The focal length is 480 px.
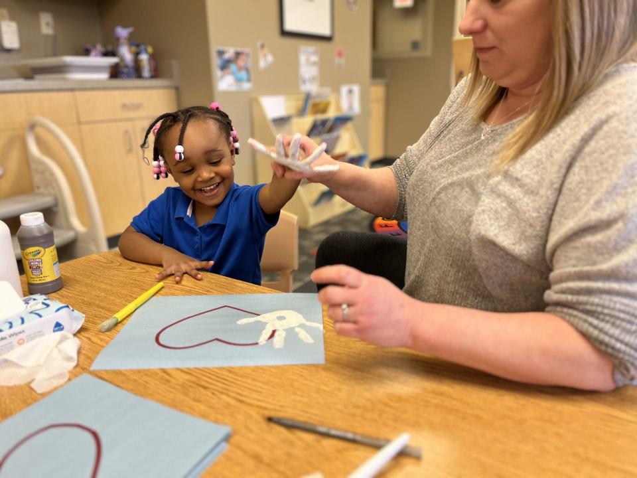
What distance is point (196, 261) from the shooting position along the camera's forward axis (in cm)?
99

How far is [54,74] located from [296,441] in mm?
2781

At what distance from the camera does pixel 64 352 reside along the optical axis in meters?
0.64

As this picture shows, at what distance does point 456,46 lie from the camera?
6.12 ft

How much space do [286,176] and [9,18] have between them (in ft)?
9.14

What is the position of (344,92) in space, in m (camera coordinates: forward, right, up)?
(4.19, 0.23, 1.28)

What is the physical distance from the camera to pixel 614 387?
0.54 meters

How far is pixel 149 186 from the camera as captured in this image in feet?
10.1

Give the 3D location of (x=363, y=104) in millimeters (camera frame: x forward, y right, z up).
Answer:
(4504, 429, 1269)

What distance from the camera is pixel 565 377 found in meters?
0.52

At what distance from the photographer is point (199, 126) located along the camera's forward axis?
111 cm

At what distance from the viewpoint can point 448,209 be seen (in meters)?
0.72

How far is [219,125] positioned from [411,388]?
2.70 ft

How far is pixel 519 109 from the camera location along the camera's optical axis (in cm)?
75

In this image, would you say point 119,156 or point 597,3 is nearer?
point 597,3

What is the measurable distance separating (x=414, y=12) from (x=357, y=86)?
73.7 inches

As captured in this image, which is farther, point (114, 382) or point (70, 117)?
point (70, 117)

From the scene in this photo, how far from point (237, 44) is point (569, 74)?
9.16 ft

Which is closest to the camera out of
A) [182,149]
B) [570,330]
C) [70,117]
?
[570,330]

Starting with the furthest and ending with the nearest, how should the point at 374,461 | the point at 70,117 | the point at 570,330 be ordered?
1. the point at 70,117
2. the point at 570,330
3. the point at 374,461

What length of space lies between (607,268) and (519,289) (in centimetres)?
16

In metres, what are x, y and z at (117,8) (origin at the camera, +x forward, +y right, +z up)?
(3.17, -1.33, 1.53)

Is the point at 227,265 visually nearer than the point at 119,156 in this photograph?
Yes
